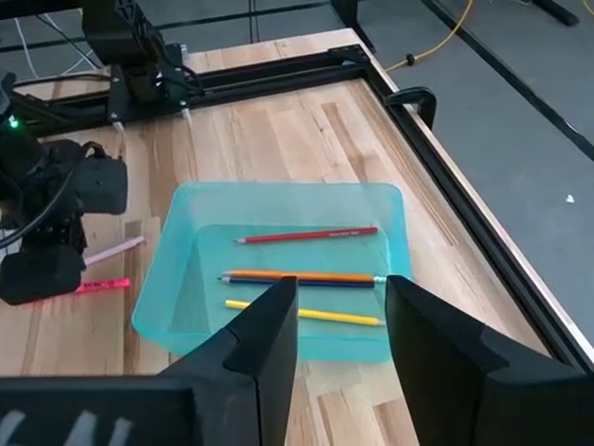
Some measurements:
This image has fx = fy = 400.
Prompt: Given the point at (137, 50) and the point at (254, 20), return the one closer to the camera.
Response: The point at (137, 50).

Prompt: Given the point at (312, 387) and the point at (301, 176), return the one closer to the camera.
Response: The point at (312, 387).

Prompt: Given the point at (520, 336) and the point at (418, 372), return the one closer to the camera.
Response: The point at (418, 372).

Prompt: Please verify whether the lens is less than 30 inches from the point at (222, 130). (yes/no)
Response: Yes.

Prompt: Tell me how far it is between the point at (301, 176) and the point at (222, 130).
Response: 6.5 inches.

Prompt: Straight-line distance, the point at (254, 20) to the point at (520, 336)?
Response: 107.0 inches.

